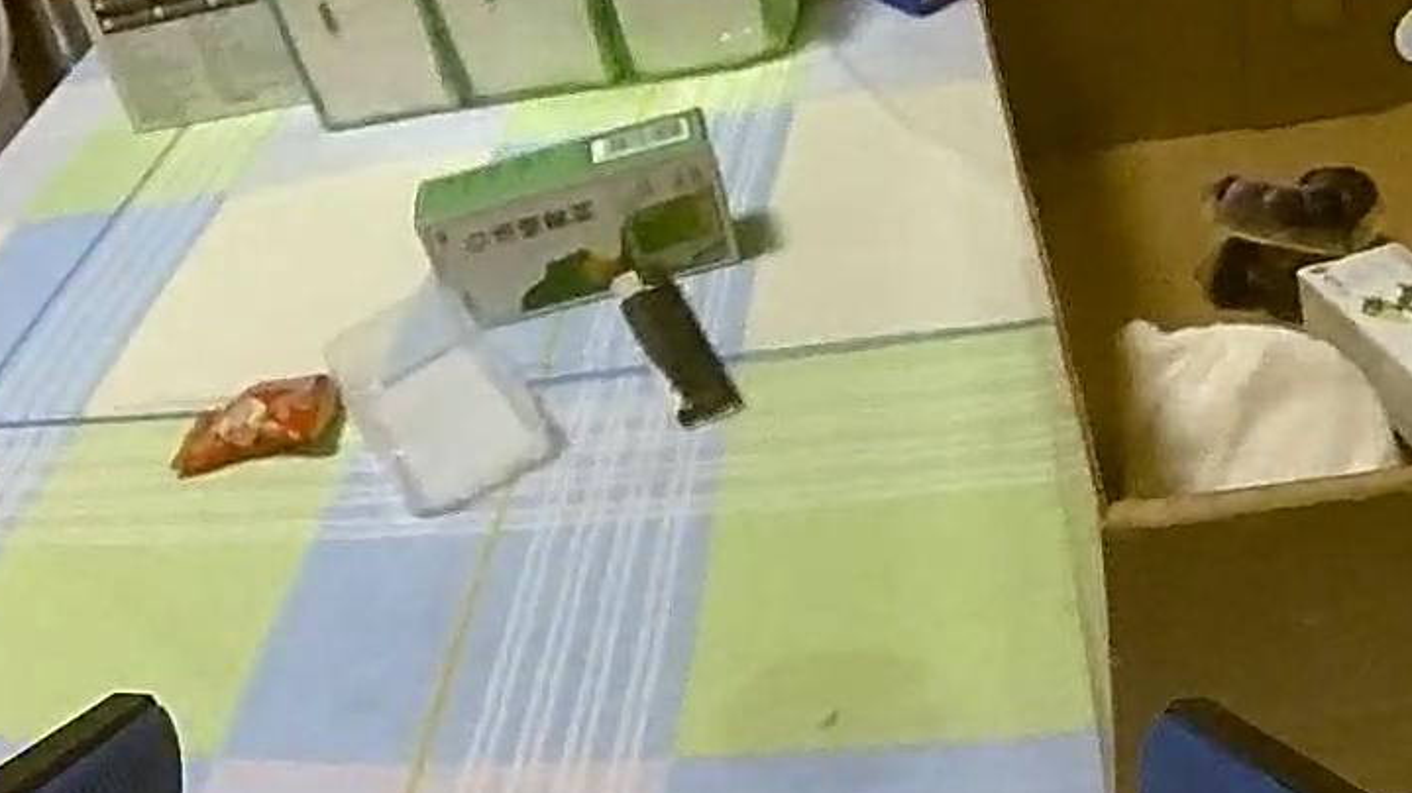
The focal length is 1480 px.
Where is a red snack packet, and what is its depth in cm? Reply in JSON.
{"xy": [264, 424], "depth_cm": 56.1}
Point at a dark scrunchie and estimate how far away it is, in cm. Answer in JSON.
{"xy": [1289, 203], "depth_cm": 45.4}
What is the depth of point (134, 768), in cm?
10.9
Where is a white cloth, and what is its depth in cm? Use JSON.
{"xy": [1246, 409], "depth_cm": 37.9}
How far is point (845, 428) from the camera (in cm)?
49.4
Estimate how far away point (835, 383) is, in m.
0.512
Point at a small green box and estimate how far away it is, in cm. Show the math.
Location: (578, 218)
Edges: (429, 261), (725, 182)
Apparent size = √((725 - 429)² + (261 - 182)²) = 306 px
Physical size ≈ 11.8 cm
Depth = focal length · physical size / apparent size = 1480 · 11.8 / 306 = 57.1 cm
